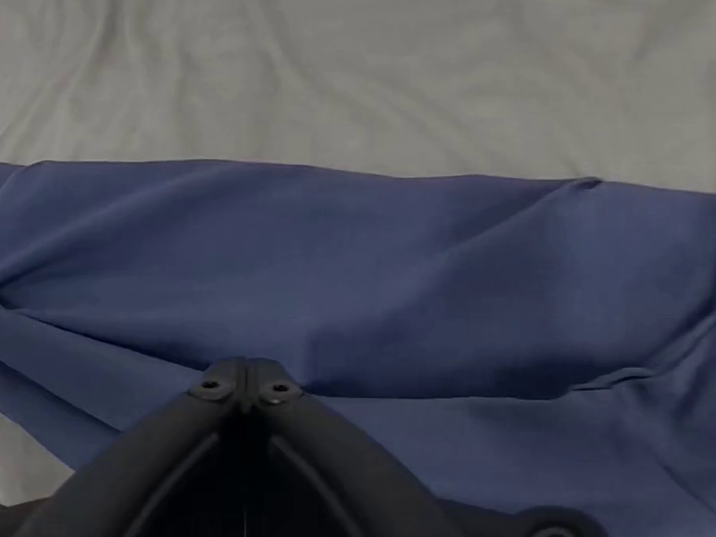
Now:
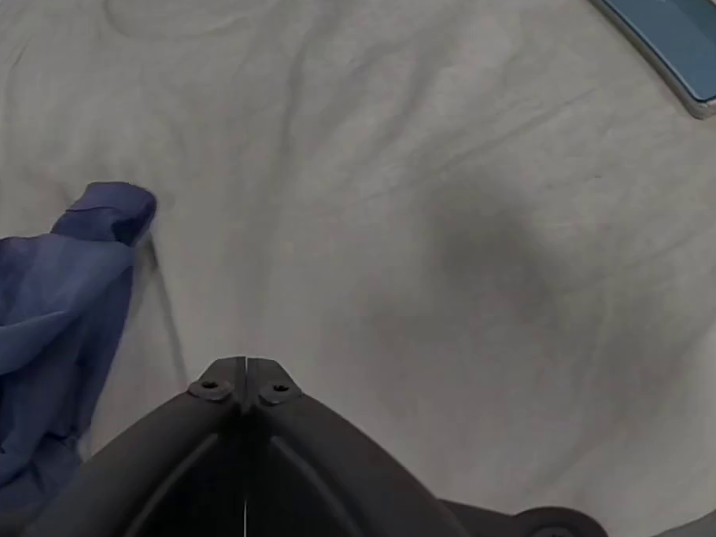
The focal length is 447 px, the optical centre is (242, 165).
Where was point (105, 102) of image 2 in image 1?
[453, 26]
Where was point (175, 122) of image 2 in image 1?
[585, 89]
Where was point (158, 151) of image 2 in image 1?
[575, 119]
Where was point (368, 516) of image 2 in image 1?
on the gripper
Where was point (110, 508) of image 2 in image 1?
on the gripper
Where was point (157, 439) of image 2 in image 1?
on the gripper
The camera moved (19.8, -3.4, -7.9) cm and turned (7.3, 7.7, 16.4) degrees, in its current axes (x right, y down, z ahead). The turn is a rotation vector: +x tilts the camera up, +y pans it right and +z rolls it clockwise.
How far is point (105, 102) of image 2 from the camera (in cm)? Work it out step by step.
Match in image 1: (453, 26)
Lens distortion: too large to triangulate
Depth ≈ 37.9 cm
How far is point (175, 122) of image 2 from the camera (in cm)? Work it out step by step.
Match in image 1: (585, 89)
Lens distortion: too large to triangulate
Depth ≈ 31.4 cm
